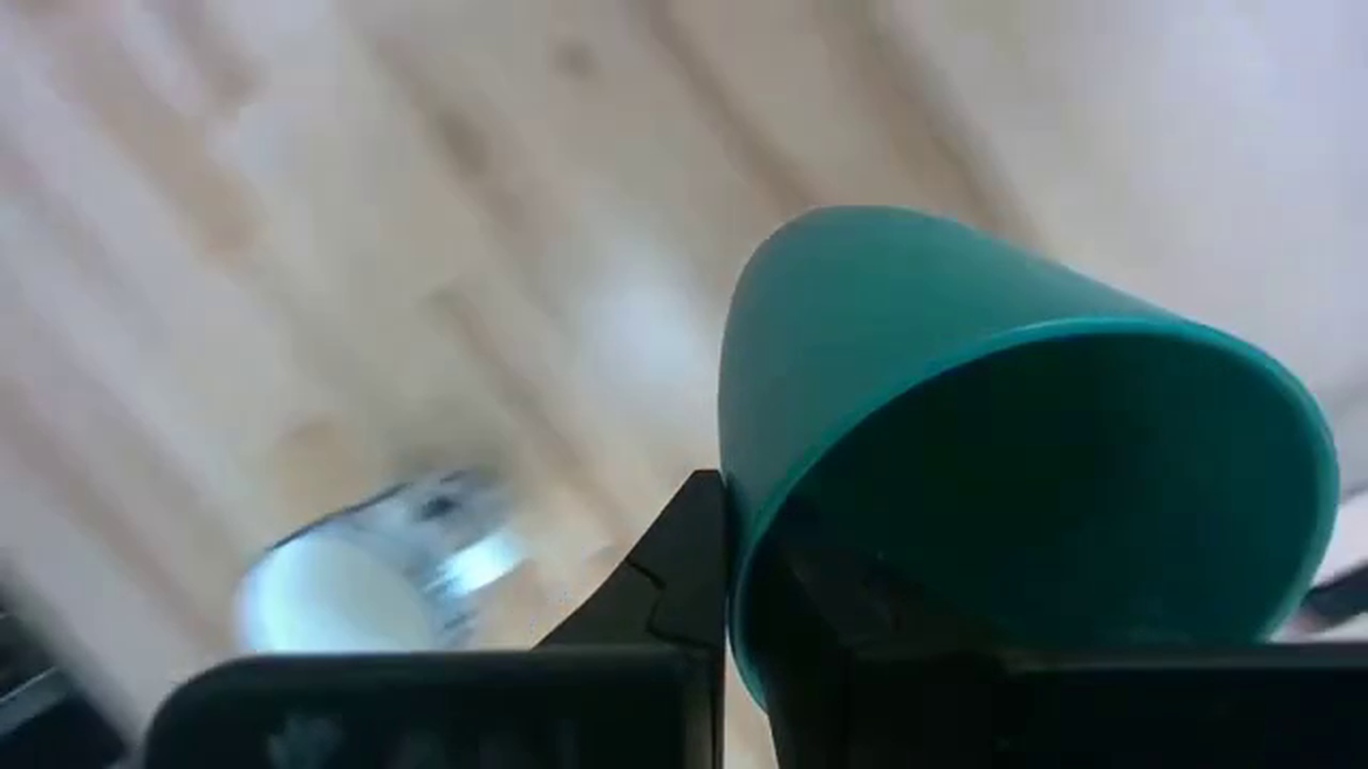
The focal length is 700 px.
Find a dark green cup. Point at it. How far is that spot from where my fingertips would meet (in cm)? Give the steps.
Where the fingertips would meet: at (747, 499), depth ≈ 10.9 cm
Dark green cup: at (1029, 436), depth ≈ 13.9 cm
Ahead = object depth − fingertip depth = 13.9 − 10.9 = 3.0 cm
Right of the fingertips ≈ 6.0 cm
Down from the fingertips ≈ -0.7 cm
Distance = √(ahead² + right² + down²) = √(3.0² + 6.0² + (-0.7)²) = 6.7 cm
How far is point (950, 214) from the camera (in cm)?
31.3
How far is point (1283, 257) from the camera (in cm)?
30.1
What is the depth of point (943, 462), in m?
0.149
